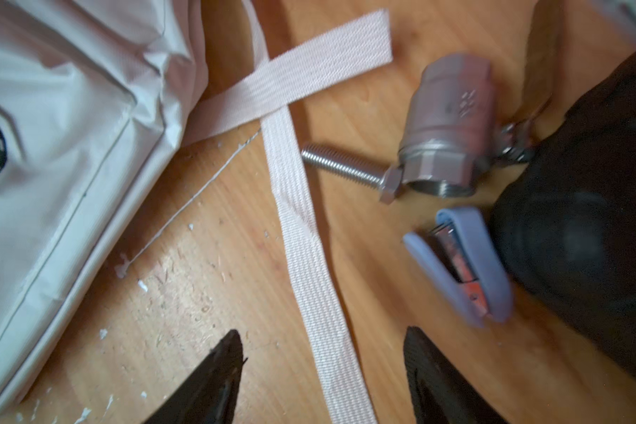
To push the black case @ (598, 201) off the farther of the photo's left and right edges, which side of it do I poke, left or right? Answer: right
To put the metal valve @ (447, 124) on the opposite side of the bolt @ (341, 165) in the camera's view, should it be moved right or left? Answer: left
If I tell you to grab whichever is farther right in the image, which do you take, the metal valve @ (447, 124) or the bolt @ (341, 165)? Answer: the metal valve
